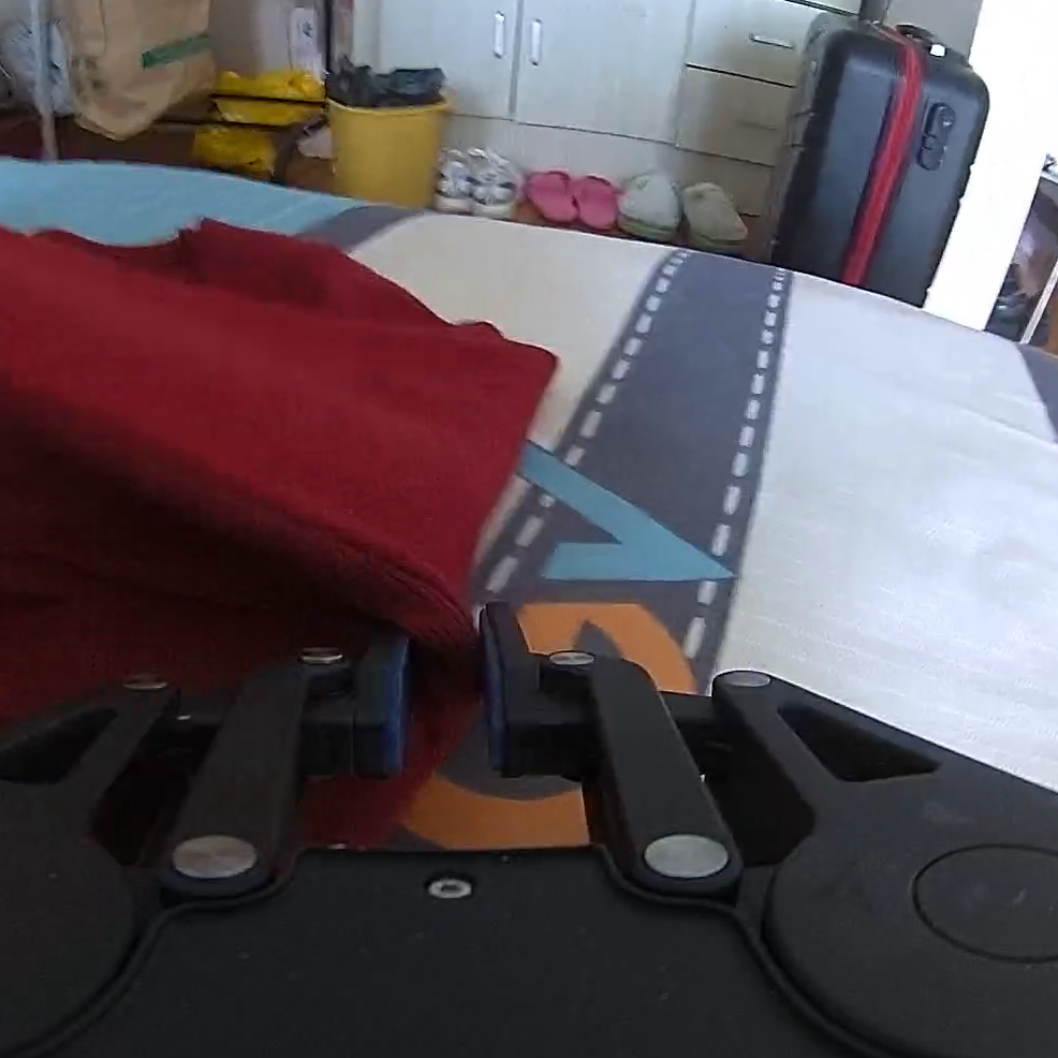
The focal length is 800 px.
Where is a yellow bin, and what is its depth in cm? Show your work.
Pixel: (383, 148)
Edge pixels: (335, 154), (439, 153)
Size in pixels = sqrt((439 - 335)**2 + (154 - 153)**2) = 104 px
True size ~ 19.2 cm
Distance = focal length * true size / size in pixels = 800 * 19.2 / 104 = 147.7 cm
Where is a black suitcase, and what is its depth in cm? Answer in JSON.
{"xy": [890, 109], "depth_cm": 73.9}
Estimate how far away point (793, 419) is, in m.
0.261
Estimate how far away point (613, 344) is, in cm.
29.3
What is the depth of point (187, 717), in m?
0.082
